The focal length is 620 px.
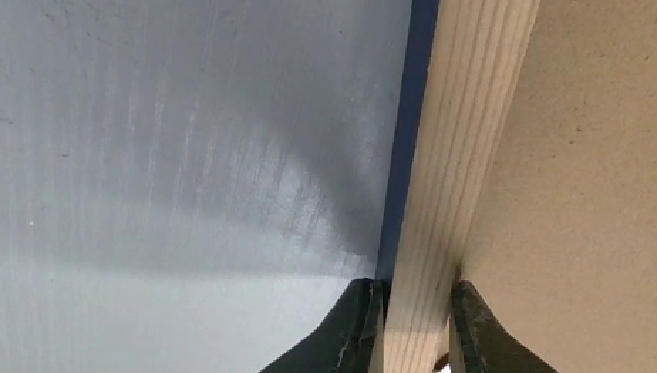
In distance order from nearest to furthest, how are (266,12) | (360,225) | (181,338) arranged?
1. (266,12)
2. (360,225)
3. (181,338)

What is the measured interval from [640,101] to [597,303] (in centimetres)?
7.6

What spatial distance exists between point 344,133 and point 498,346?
6.1 cm

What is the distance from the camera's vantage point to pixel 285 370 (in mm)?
88

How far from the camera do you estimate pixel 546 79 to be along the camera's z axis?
0.406ft

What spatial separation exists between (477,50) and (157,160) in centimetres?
7.3

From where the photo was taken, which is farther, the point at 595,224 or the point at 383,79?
the point at 595,224

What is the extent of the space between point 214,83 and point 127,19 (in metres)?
0.019

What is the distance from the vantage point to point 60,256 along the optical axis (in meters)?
0.170

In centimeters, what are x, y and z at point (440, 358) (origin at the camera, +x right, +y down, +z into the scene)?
(3.4, 5.2, 17.9)

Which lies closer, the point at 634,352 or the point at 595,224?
the point at 595,224

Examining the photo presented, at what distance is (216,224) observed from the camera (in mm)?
154

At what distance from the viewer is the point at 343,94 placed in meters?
0.128

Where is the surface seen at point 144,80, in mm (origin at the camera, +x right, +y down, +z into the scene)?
(-35, -21, 126)

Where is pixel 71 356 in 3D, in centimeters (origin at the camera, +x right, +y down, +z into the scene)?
(-8.1, 5.4, 20.5)

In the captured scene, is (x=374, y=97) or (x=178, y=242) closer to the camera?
(x=374, y=97)

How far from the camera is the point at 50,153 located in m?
0.140

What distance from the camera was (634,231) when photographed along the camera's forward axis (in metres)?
0.156

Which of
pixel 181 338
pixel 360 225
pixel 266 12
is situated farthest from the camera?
pixel 181 338

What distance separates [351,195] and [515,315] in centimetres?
7.2

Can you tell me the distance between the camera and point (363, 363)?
0.294ft

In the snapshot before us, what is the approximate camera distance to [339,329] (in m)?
0.104

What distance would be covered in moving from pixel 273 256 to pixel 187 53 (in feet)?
0.198
